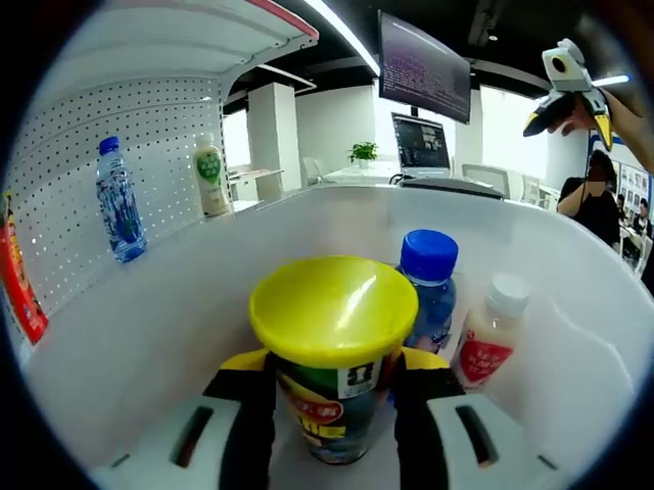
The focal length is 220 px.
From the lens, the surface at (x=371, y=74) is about 336 cm away.
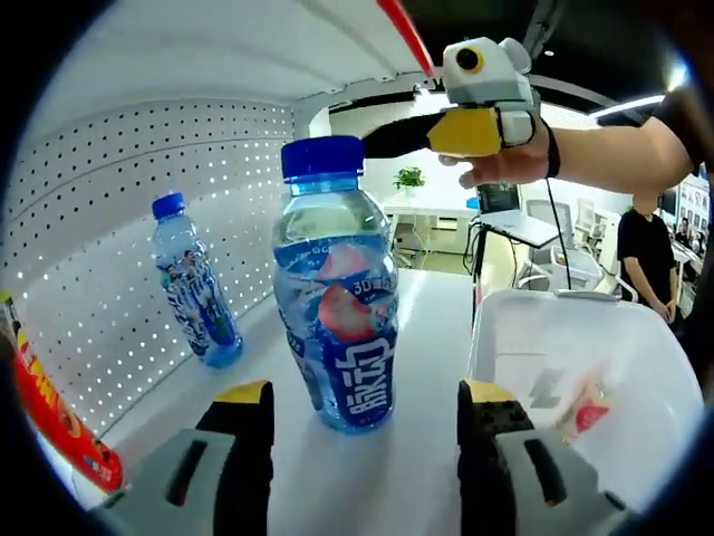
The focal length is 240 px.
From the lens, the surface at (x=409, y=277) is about 43 cm away.
